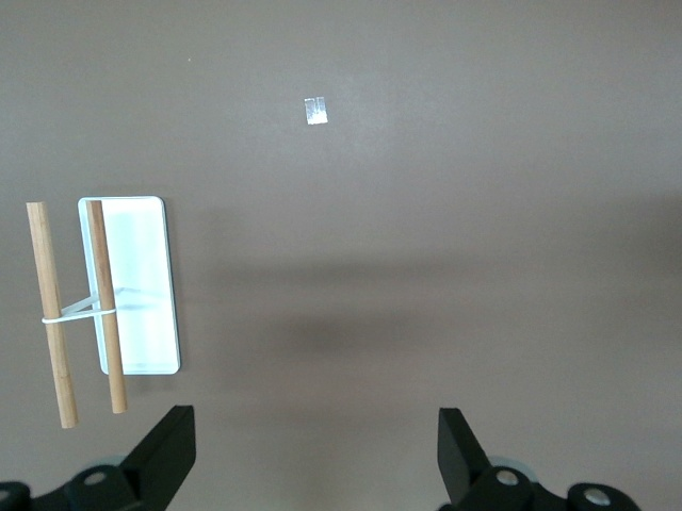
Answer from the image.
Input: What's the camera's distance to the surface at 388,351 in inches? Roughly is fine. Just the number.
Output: 22
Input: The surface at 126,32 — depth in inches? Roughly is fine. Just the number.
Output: 19
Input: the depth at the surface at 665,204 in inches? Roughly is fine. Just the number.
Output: 20
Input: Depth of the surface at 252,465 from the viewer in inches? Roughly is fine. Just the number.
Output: 23
